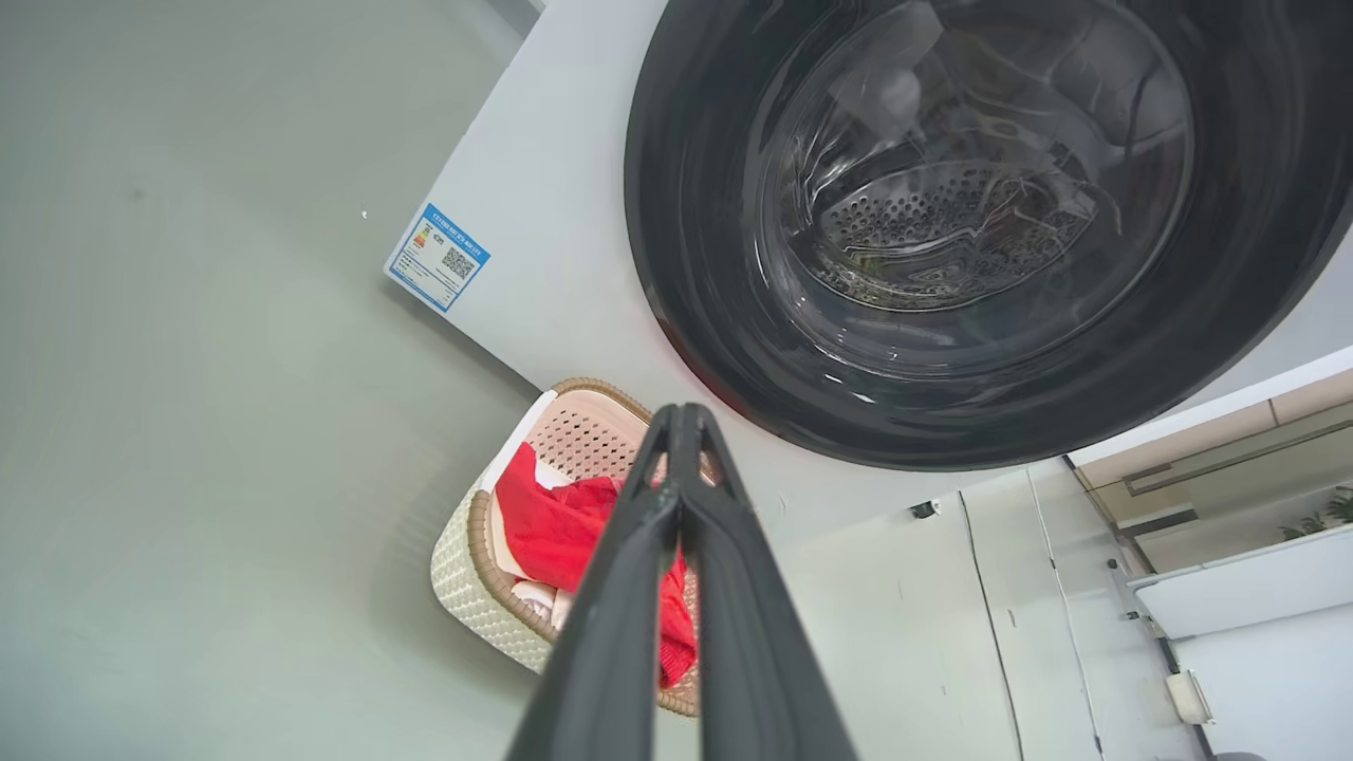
The blue-bordered printed label lies at roughly twenty inches from the camera.
In reality, the blue-bordered printed label is three inches wide.
